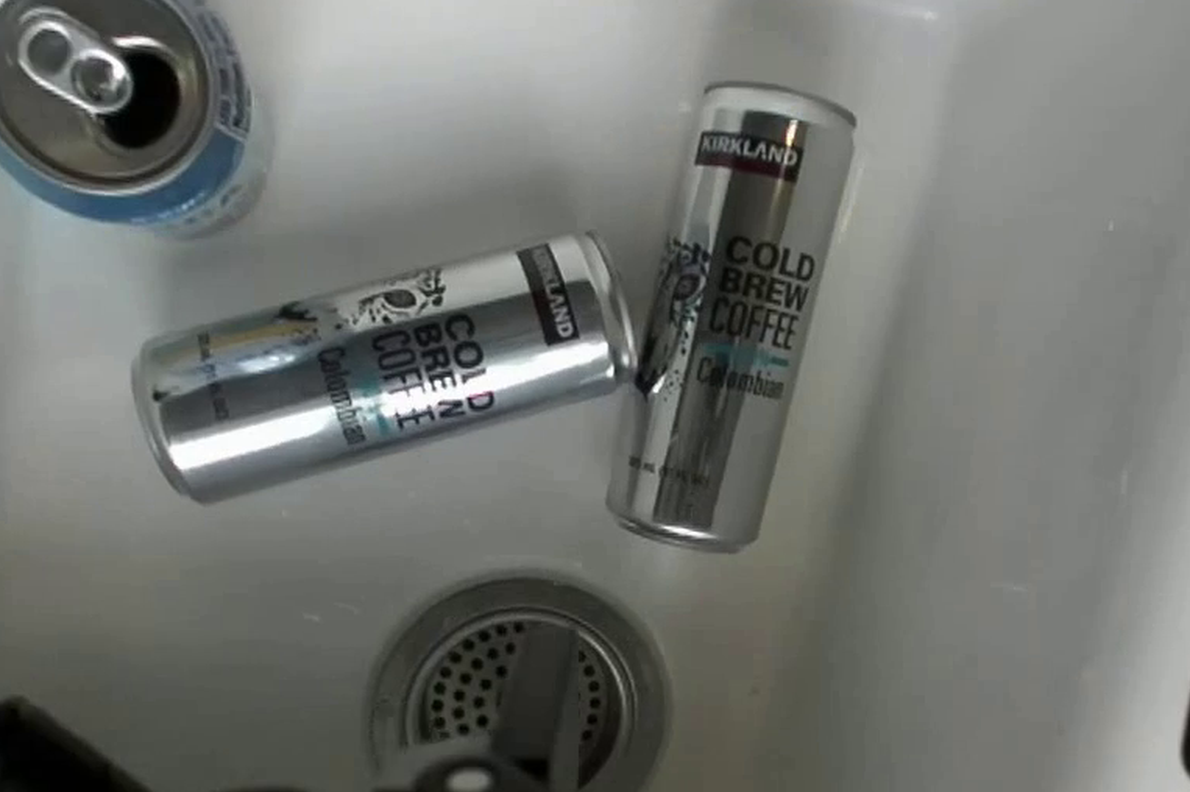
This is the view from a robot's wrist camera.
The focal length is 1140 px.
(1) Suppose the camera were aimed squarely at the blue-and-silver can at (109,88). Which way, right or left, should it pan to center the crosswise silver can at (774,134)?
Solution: Right.
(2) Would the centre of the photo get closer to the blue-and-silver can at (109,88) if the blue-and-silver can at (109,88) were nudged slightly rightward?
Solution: Yes.
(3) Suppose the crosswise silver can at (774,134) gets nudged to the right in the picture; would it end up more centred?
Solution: No.
